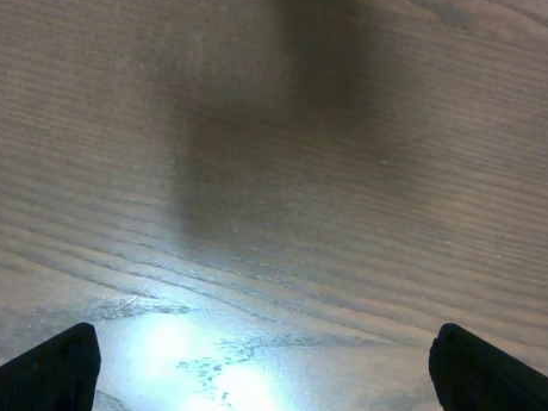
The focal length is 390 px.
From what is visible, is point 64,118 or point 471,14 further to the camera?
point 471,14

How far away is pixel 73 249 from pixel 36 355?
0.459ft

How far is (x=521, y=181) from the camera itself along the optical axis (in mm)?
224

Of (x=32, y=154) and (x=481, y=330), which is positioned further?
(x=481, y=330)

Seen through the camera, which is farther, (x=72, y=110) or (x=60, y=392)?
(x=72, y=110)

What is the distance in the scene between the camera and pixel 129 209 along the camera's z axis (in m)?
0.203

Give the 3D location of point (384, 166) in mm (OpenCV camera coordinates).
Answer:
(61, -22, 216)

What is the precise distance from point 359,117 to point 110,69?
0.445 feet

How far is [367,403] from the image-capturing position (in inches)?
8.52

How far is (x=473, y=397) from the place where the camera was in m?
0.080

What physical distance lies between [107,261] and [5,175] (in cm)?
6.9

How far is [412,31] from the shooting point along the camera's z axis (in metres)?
0.217

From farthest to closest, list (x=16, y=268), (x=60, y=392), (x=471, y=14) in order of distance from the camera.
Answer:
(x=471, y=14) → (x=16, y=268) → (x=60, y=392)

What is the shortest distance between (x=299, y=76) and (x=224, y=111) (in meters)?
0.045

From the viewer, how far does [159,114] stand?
0.668 ft

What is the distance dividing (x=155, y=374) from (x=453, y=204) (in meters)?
0.189

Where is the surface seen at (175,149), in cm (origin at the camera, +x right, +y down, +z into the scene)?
(-5.2, -3.0, 20.5)

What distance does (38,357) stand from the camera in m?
0.073

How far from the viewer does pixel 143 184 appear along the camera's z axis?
203 millimetres

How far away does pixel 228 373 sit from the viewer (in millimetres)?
209

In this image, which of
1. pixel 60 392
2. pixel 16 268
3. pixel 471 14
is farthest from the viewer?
pixel 471 14

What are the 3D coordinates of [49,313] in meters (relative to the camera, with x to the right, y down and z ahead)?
(-0.119, 0.057, 0.199)

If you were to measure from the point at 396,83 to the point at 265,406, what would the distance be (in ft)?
0.631
